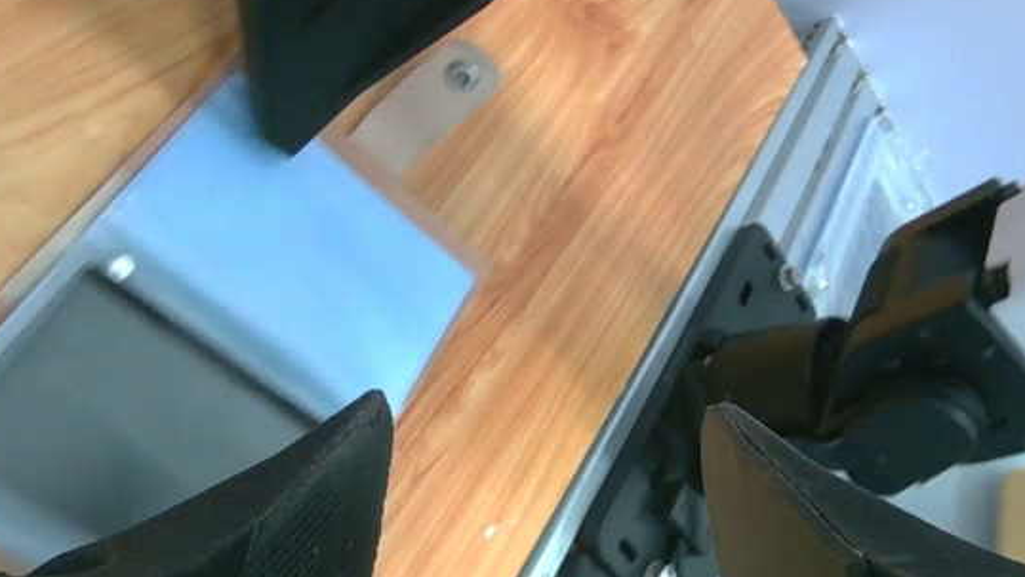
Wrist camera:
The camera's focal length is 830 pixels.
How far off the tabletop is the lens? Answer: The lens's height over the tabletop is 22.3 centimeters.
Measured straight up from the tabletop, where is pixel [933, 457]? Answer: Pixel [933, 457] is 11.2 centimeters above the tabletop.
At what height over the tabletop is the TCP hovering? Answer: The fingertips are 11.4 centimeters off the tabletop.
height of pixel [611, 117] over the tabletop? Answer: Pixel [611, 117] is 0.0 centimeters above the tabletop.
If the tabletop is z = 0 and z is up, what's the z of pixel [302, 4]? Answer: Relative to the tabletop, the height of pixel [302, 4] is 5.1 centimeters.
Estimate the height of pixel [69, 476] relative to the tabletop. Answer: Relative to the tabletop, the height of pixel [69, 476] is 1.6 centimeters.
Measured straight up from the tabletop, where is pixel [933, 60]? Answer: Pixel [933, 60] is 4.2 centimeters above the tabletop.
